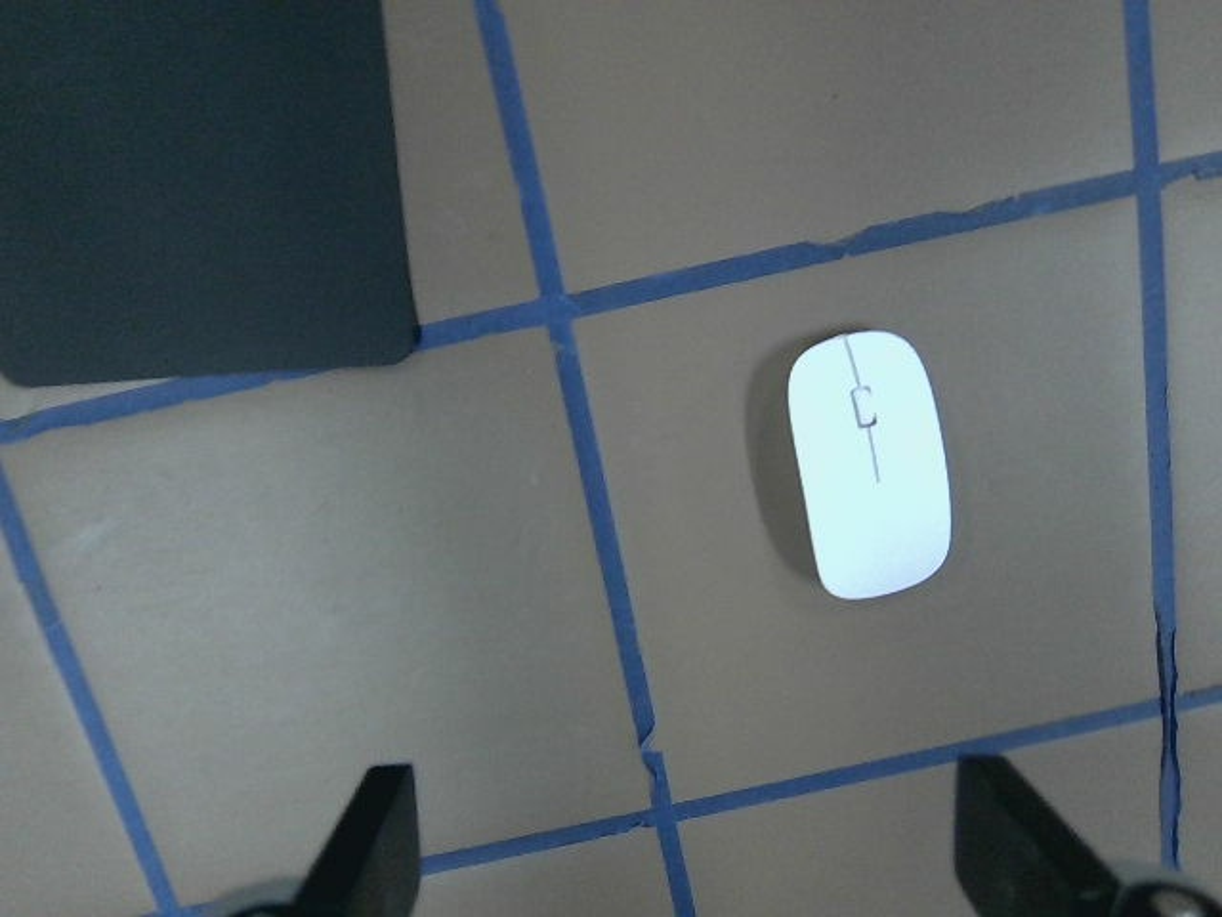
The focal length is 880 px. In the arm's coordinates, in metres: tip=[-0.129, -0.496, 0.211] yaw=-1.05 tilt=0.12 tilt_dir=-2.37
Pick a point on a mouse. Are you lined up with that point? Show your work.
Mouse: pixel (863, 409)
Spot straight below the gripper: (628, 487)
Offset right in the image ≈ 0.092 m
Offset up in the image ≈ 0.035 m
Image right, in the arm's axes = (cos(yaw), sin(yaw)) = (cos(-1.05), sin(-1.05)) = (0.498, -0.867)
Image up, in the arm's axes = (-sin(yaw), cos(yaw)) = (0.867, 0.498)
Move = offset right * image right + offset up * image up = 0.092 * (0.498, -0.867) + 0.035 * (0.867, 0.498) = (0.076, -0.062) m
New position = tip + move = (-0.129, -0.496) + (0.076, -0.062) = (-0.053, -0.558) m
Length of the move = sqrt(0.076^2 + (-0.062)^2) = 0.098 m
Lined up (within 0.02 m)? 0.098 >= 0.02, so no
